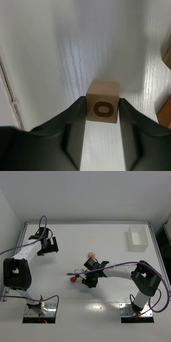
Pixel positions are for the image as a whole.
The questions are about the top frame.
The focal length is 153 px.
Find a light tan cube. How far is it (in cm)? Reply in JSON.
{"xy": [102, 103], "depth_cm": 13.7}
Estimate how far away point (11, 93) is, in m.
0.178
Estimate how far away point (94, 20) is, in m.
0.139
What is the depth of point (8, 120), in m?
0.189
